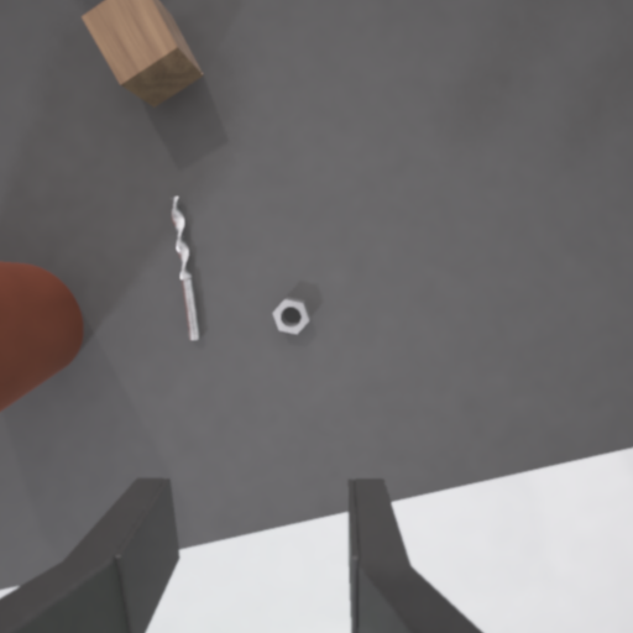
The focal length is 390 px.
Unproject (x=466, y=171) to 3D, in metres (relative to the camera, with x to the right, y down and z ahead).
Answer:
(0.071, -0.068, 0.183)

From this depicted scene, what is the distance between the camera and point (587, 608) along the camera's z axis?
109.6 cm

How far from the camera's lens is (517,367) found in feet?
0.653

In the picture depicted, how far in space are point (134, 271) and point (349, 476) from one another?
0.160 m

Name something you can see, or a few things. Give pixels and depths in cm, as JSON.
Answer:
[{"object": "cube", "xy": [142, 43], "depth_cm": 15.8}, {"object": "nut", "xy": [287, 325], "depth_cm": 19.8}]

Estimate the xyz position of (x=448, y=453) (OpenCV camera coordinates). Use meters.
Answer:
(0.072, 0.074, 0.211)

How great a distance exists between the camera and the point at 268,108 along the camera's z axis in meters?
0.185

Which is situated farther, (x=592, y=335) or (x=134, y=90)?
(x=592, y=335)

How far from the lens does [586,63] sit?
170 millimetres

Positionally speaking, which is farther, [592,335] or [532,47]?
[592,335]

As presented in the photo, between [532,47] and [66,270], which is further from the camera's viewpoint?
[66,270]

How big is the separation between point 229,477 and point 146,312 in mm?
104

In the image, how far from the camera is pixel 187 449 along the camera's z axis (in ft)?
0.737

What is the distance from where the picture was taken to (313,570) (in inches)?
45.19

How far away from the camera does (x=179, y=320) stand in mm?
210

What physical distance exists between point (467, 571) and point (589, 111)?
1278mm

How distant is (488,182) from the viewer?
0.183 metres

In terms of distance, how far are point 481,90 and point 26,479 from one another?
323 millimetres
